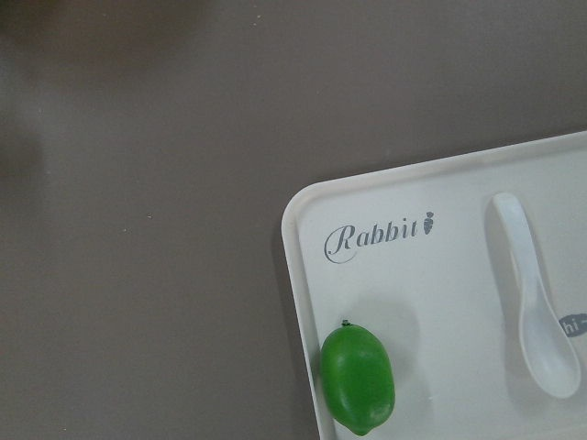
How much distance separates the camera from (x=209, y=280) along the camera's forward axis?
32.8 centimetres

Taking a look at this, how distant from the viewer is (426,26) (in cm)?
34.3

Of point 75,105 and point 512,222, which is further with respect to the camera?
point 75,105

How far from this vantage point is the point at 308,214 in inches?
13.00

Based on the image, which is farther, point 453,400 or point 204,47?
point 204,47

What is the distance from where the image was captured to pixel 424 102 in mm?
337

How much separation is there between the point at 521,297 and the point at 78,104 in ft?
1.23

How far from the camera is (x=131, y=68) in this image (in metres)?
0.34

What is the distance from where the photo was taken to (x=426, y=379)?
316 millimetres

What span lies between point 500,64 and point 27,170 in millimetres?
386

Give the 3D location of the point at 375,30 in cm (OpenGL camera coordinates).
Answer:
(6.6, 15.5, -34.3)

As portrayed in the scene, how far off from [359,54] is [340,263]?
168mm

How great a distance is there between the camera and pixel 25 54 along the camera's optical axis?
0.35m

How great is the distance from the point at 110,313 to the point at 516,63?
0.37 meters

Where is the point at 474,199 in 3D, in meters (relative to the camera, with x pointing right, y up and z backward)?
(0.139, 0.018, -0.328)

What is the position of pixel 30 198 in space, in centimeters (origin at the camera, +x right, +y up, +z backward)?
(-20.9, 1.9, -33.7)

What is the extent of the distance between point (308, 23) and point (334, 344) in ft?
0.82

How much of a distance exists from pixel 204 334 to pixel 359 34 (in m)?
0.27

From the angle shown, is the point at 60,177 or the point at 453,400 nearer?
the point at 453,400

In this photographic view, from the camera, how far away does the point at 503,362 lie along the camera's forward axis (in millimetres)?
315

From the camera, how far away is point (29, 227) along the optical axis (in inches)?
13.20
